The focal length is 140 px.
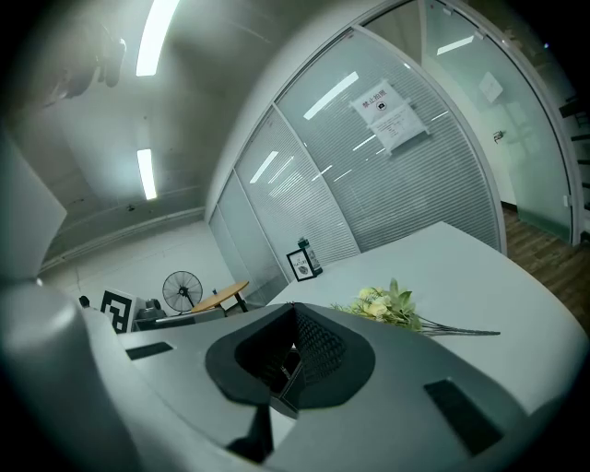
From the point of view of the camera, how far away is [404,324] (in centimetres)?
19.9

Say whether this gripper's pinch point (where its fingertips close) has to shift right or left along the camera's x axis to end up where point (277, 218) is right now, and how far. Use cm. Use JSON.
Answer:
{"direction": "left", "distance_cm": 20.0}

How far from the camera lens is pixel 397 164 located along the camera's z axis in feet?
2.45

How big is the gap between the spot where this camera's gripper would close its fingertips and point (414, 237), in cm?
78.6

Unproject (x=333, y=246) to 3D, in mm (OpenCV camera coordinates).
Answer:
(352, 105, 1266)

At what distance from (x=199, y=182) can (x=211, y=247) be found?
69.37 inches

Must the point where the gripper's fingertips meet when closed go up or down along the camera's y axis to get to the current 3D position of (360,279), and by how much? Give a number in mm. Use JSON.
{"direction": "down", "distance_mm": 132}

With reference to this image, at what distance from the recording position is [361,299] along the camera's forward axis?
0.34 meters

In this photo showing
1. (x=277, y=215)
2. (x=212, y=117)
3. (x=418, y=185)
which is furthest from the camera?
(x=212, y=117)

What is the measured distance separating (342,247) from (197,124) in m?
3.22

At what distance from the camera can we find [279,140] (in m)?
1.27

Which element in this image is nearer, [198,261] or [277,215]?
[277,215]

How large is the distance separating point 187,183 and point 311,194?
373.2cm

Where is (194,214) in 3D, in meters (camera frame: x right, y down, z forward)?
(-2.658, -0.552, 3.173)

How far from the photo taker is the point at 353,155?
2.995 ft

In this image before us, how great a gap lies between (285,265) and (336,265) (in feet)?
3.49

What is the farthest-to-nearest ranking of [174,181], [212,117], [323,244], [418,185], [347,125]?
[174,181]
[212,117]
[323,244]
[347,125]
[418,185]

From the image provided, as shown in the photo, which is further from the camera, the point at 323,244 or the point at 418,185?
the point at 323,244

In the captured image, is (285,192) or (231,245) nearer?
(285,192)

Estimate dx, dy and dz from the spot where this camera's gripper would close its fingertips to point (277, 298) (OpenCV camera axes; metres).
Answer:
(-0.097, 0.325, 0.685)

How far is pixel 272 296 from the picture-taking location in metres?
2.34

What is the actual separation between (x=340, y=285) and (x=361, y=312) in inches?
13.29

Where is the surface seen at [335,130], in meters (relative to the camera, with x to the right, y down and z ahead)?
(0.312, -0.824, 0.921)

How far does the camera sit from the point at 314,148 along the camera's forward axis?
1083mm

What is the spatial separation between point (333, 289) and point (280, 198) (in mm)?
1182

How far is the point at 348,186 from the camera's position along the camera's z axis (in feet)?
3.36

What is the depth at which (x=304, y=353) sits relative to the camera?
0.08 m
